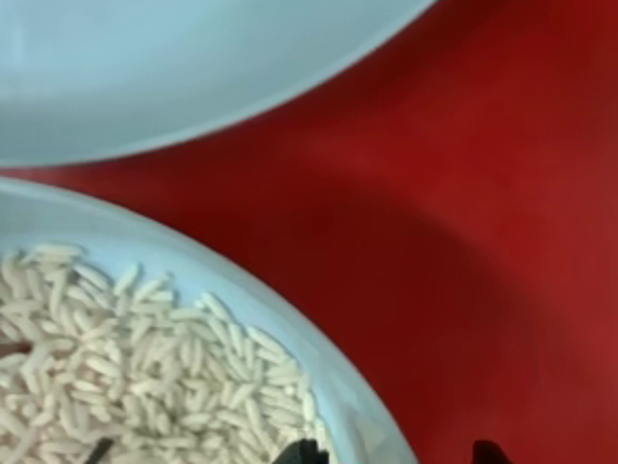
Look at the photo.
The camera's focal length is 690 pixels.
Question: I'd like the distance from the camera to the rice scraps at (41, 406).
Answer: About 4.6 inches

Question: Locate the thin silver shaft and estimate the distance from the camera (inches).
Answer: I don't see the thin silver shaft anywhere in the frame.

